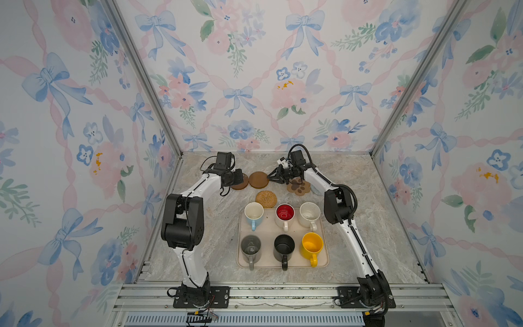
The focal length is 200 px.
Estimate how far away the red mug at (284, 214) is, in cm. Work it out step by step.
Actual span ≈ 10.4 cm
Edge pixels: (279, 225), (289, 204)
Apparent span = √((289 - 279)² + (225 - 204)²) = 23 px
Distance from the camera = focal length × actual span / apparent span = 200 × 10.4 / 23 = 90.4 cm
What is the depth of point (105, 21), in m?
0.698
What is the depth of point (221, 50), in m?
0.832
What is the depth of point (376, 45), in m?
0.819
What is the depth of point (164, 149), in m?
1.109
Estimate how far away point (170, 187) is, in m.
1.112
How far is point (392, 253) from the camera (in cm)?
86.3
